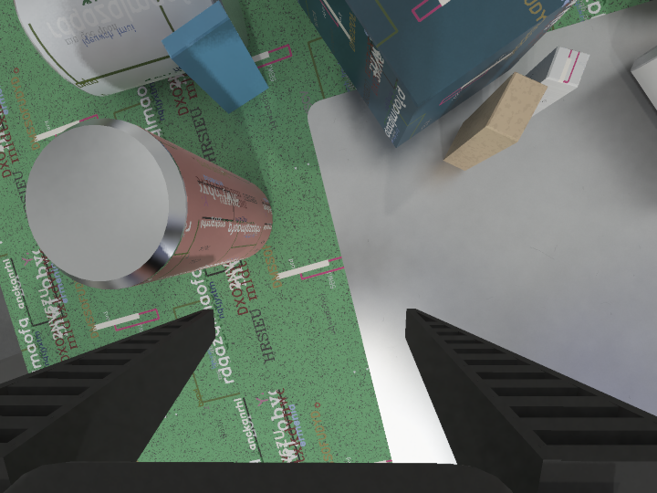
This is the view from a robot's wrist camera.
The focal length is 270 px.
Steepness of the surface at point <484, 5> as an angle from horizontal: 0°
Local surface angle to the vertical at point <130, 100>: 90°
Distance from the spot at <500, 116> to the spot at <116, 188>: 17.6 cm
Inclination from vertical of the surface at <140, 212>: 90°
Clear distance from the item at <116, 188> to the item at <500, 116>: 13.6 cm
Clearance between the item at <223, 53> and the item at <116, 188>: 5.1 cm
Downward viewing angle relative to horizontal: 84°
